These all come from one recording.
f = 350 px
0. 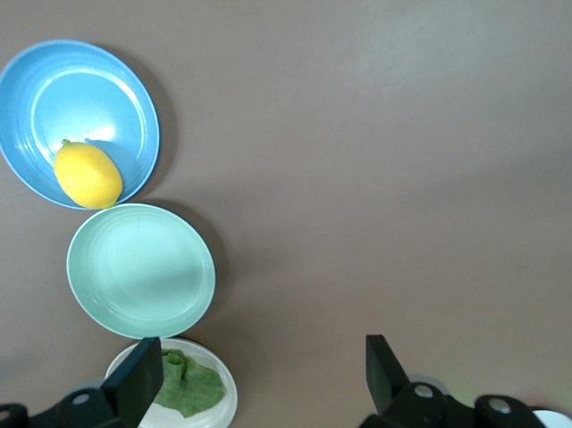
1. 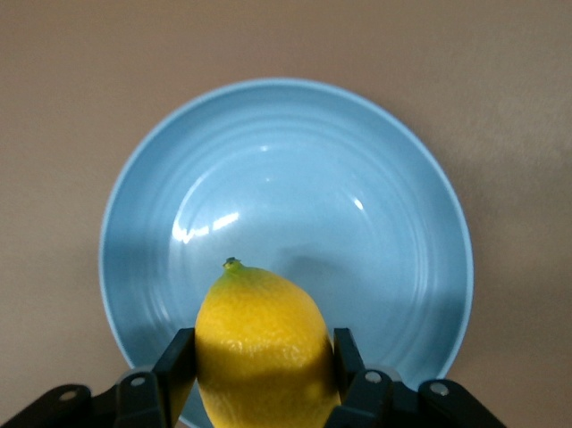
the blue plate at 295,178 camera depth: 8 inches.
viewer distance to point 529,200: 7 inches.
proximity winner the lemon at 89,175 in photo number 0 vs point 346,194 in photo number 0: The lemon at 89,175 in photo number 0.
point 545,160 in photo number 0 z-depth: 17 inches.
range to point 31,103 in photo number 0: 17 inches.
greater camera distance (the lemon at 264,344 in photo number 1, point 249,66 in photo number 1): Point 249,66 in photo number 1.
